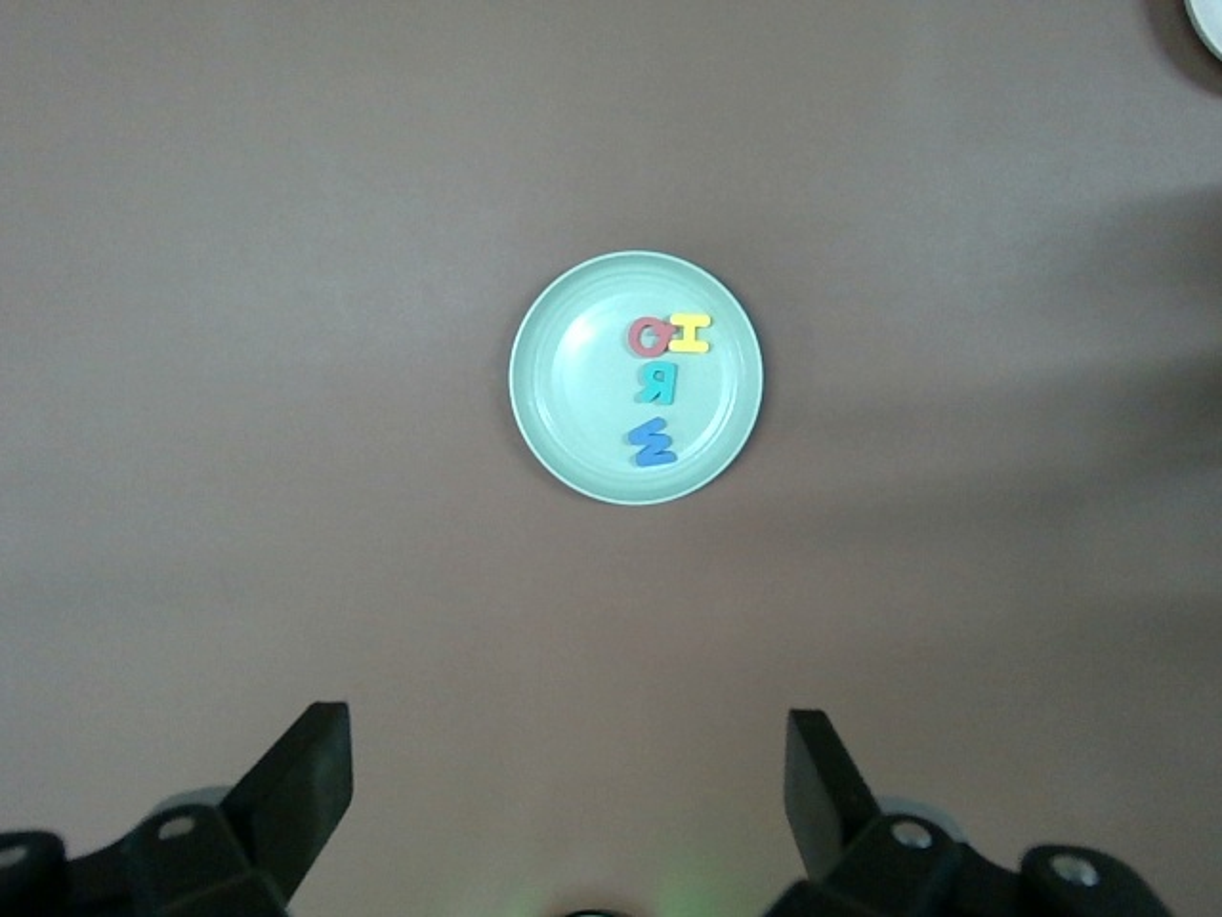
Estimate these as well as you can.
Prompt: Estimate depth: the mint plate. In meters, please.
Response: 0.607 m

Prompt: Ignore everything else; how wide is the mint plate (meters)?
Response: 0.201 m

